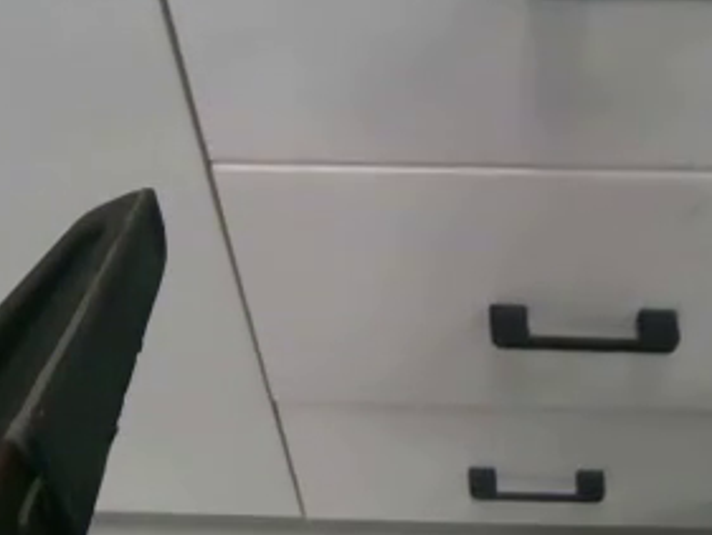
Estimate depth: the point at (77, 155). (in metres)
About 0.393 m.

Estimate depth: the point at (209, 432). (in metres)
About 0.619 m.

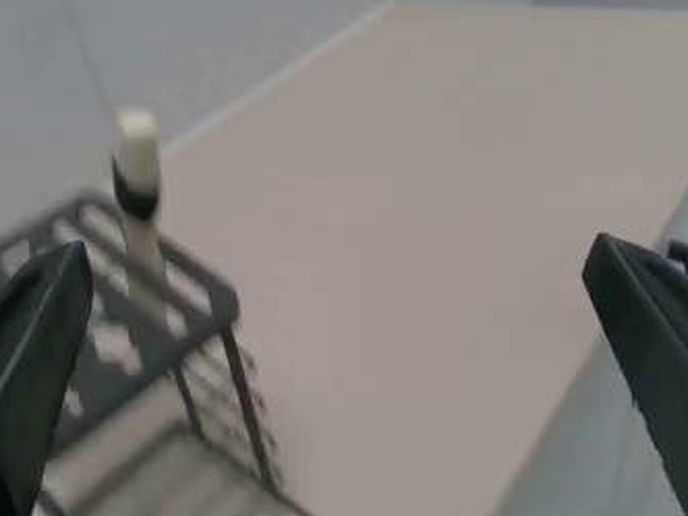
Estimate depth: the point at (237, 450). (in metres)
About 0.493 m.

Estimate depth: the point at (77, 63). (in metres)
About 0.797 m.

